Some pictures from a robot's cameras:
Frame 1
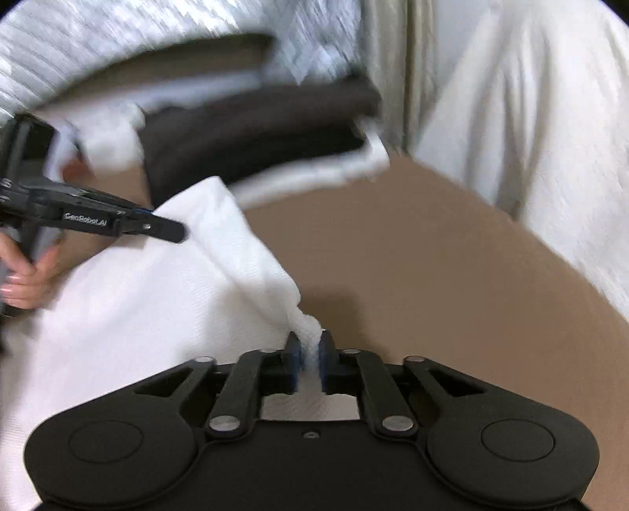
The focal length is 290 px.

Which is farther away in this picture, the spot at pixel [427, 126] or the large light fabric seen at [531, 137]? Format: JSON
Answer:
{"estimate": "spot at pixel [427, 126]"}
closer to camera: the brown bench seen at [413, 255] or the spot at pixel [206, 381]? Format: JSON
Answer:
{"estimate": "spot at pixel [206, 381]"}
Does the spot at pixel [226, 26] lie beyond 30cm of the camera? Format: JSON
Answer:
{"estimate": true}
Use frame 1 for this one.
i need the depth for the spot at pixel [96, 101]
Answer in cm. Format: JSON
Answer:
{"estimate_cm": 70.9}
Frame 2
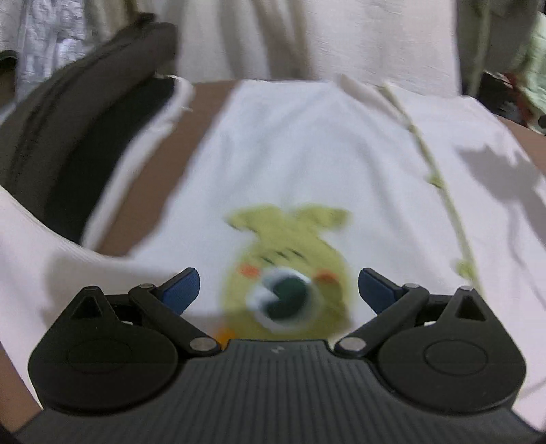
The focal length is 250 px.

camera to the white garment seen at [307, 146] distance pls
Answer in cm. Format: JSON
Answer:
{"estimate_cm": 28.8}
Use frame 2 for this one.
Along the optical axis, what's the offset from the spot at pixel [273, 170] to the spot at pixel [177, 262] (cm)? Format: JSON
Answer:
{"estimate_cm": -6.5}
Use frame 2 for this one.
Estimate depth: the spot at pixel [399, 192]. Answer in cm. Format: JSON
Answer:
{"estimate_cm": 23.0}
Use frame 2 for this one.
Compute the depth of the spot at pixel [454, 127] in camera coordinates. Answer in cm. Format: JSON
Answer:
{"estimate_cm": 30.7}
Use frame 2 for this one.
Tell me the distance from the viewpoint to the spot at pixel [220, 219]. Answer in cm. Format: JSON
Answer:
{"estimate_cm": 22.9}
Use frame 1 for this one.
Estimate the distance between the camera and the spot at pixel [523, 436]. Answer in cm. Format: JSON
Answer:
{"estimate_cm": 4.1}
